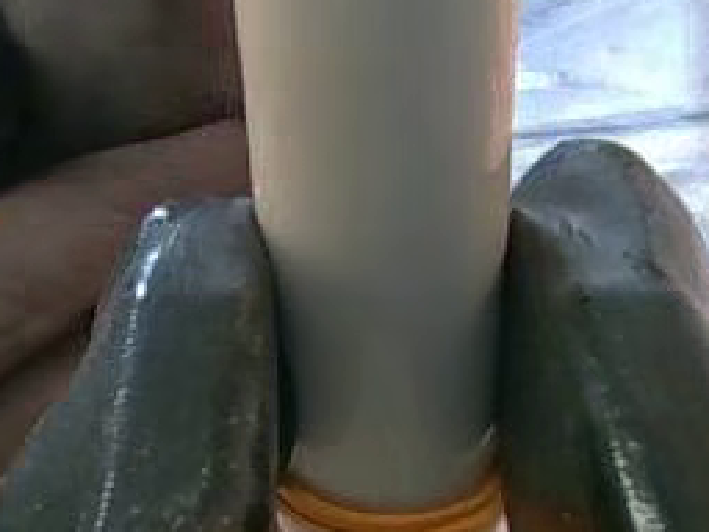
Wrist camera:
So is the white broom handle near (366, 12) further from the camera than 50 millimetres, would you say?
Yep
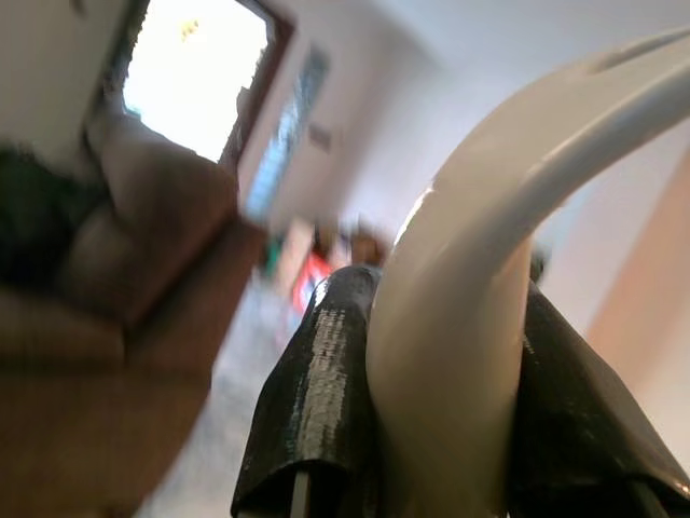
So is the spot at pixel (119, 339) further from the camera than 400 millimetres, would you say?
Yep
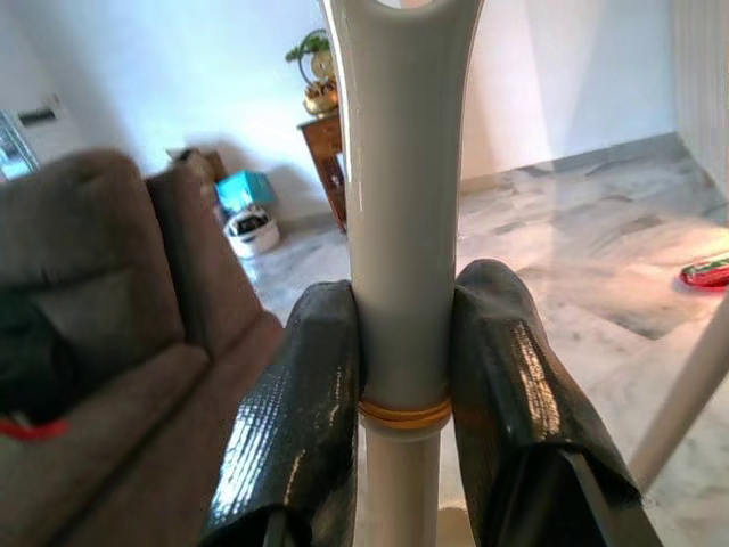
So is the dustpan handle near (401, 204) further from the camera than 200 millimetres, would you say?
Nope
